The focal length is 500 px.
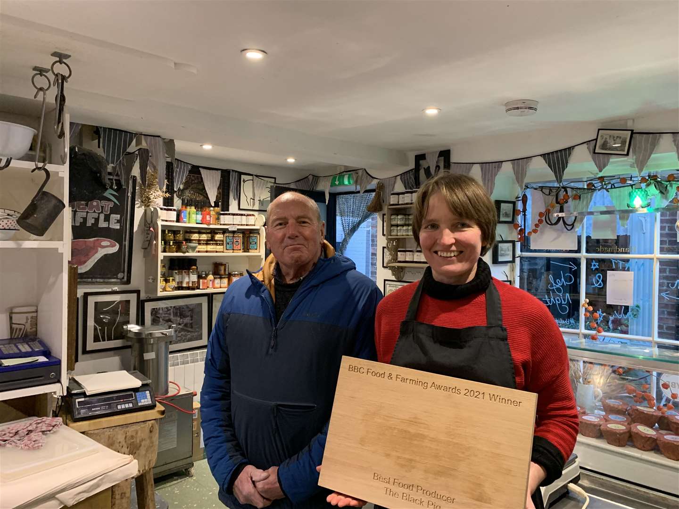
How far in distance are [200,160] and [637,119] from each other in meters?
3.52

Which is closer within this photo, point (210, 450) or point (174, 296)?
point (210, 450)

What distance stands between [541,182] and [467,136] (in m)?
0.95

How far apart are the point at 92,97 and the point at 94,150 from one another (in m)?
0.76

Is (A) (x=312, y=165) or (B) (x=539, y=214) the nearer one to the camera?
(B) (x=539, y=214)

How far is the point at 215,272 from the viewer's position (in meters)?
4.41

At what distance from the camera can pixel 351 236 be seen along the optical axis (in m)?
5.58

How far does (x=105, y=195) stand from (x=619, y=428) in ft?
13.1

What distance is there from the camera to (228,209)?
4.82 meters

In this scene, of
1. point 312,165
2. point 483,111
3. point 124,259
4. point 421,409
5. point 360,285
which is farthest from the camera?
point 312,165

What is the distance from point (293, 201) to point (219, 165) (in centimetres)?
327

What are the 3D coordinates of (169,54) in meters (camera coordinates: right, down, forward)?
(-0.76, -0.89, 2.21)

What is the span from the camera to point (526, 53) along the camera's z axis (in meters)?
2.18

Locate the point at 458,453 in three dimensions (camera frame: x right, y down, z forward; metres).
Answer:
(0.25, 0.41, 1.03)

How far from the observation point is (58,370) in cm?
213

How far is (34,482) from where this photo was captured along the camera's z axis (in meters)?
1.64

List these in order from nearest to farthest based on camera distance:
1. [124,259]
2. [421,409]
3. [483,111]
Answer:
[421,409] < [483,111] < [124,259]

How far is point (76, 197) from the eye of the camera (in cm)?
312

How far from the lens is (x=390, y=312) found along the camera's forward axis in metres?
1.33

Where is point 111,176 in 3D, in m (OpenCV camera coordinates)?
(-1.67, -0.57, 3.65)

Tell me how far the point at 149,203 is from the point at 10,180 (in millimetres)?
1484

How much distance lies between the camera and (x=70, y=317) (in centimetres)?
228

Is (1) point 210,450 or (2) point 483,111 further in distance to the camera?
(2) point 483,111
